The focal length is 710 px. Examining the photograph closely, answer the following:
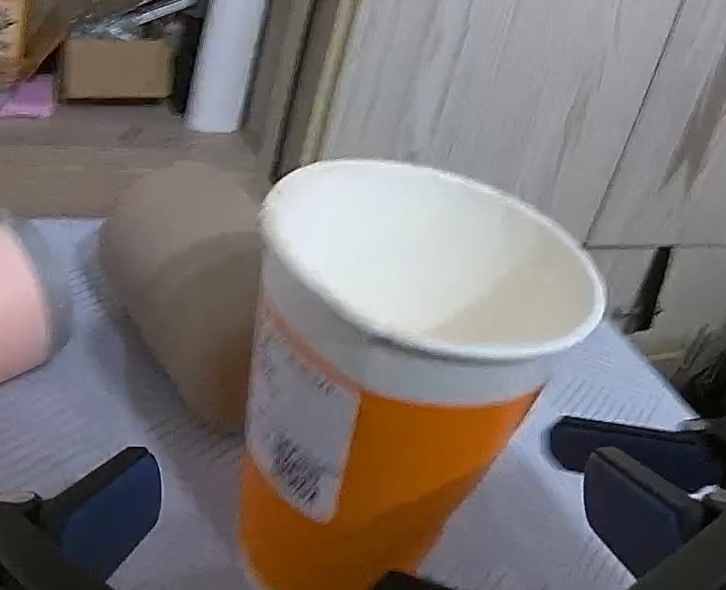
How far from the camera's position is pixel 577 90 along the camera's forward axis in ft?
2.365

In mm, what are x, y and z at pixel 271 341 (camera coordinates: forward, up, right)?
(158, -11, -20)

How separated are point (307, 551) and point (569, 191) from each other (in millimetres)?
699

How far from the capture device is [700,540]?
0.267ft

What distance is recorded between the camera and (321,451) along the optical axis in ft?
0.527

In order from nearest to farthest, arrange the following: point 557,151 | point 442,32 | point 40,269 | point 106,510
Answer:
point 106,510 < point 40,269 < point 442,32 < point 557,151

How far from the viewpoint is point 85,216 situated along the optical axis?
0.646 meters

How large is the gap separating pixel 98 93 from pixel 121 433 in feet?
1.813

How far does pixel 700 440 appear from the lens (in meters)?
0.185

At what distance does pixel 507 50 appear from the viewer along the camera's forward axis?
2.169 feet

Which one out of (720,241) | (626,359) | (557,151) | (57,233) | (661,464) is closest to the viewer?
(661,464)

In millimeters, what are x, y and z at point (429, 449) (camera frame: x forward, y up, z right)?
(154, -34, 15)

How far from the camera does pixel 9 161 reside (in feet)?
1.948

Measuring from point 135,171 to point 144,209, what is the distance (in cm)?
39.4

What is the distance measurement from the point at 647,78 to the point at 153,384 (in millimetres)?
681

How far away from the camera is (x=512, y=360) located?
0.455 ft

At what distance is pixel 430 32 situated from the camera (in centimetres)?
62.4

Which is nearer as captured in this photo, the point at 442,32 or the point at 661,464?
the point at 661,464

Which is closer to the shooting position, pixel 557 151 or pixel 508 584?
pixel 508 584

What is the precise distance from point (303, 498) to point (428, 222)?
0.084 m

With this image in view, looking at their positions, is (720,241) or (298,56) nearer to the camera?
(298,56)

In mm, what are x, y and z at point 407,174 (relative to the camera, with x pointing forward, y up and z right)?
(196, 34, 12)

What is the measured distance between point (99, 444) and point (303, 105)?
0.477 m
